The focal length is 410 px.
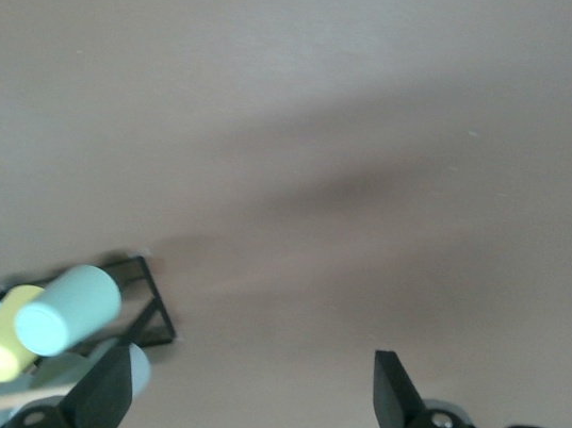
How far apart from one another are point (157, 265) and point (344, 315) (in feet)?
0.841

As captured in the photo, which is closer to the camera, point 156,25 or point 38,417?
point 38,417

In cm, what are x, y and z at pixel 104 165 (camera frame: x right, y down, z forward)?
(-22.4, -6.0, 50.7)

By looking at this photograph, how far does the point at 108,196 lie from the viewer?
520 millimetres

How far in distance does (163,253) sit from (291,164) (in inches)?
8.18

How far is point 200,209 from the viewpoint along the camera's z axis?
0.513m

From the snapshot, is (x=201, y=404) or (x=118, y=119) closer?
(x=118, y=119)

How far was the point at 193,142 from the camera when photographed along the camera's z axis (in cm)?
48.6

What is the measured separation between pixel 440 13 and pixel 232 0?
21.6cm

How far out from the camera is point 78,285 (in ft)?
1.418

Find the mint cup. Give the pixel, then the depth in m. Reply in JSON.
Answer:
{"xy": [68, 309], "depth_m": 0.404}

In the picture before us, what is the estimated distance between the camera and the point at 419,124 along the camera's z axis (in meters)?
0.454

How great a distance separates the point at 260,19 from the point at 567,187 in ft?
1.271

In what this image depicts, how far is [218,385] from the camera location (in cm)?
60.3

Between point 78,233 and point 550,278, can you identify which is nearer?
point 550,278

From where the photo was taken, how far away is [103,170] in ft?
1.670

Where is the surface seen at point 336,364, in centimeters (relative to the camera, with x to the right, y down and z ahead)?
(6.9, 20.8, 57.0)

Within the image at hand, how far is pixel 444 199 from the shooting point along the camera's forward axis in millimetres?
479

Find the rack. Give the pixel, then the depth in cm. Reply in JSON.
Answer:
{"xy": [148, 303], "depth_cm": 53.2}
